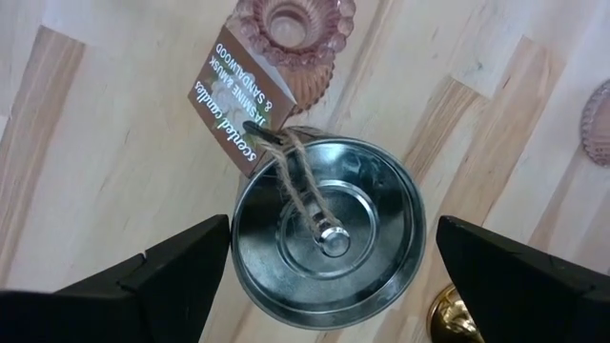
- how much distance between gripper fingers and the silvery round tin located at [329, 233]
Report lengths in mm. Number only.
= 13
